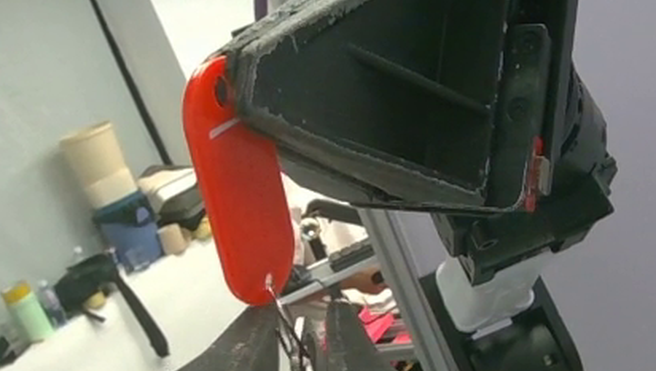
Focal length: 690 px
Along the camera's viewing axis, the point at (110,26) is 347 centimeters out.
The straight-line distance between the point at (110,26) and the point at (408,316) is 302 centimeters.
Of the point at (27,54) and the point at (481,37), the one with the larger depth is the point at (27,54).
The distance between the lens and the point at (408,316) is 86 centimeters.
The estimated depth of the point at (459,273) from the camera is 48 centimeters.
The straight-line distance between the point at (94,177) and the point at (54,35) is 72 centimeters.
